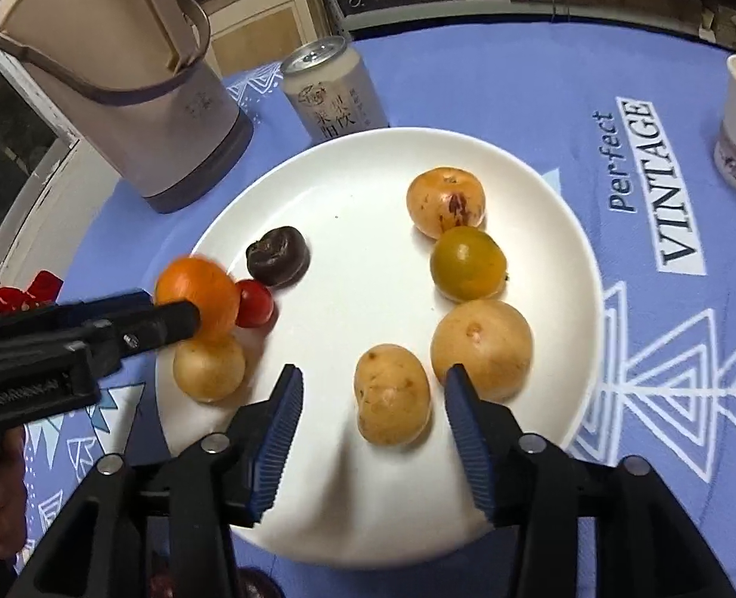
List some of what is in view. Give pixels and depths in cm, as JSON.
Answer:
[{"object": "greenish-yellow fruit", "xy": [467, 263], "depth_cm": 16.3}, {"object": "blue tablecloth", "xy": [676, 368], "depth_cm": 13.6}, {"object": "small red tomato", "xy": [256, 303], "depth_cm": 20.7}, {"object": "beige thermos", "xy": [116, 70], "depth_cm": 20.5}, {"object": "tan speckled fruit", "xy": [391, 394], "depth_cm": 13.9}, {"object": "drink can", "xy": [333, 90], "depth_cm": 22.4}]

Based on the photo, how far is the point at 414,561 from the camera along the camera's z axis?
11.5 cm

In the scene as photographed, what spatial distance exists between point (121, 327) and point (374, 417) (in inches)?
4.19

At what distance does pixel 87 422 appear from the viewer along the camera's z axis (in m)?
0.26

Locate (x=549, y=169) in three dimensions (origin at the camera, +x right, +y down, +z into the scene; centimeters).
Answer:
(12.2, -8.6, 21.3)

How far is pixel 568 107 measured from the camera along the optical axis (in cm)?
23.1

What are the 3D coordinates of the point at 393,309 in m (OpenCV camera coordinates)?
(0.014, 0.006, 0.201)

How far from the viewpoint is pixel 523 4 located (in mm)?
737

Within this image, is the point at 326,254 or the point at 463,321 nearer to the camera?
the point at 463,321

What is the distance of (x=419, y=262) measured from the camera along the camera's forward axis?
0.21m

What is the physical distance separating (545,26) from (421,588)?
0.50m

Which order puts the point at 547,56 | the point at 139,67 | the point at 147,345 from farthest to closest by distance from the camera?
the point at 547,56
the point at 139,67
the point at 147,345

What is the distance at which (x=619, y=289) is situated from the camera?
166mm

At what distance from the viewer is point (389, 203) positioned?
236mm

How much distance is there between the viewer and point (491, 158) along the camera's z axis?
7.58 inches

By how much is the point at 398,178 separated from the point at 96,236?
16.68 inches

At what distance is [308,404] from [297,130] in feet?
0.86

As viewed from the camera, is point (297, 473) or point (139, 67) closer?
point (297, 473)
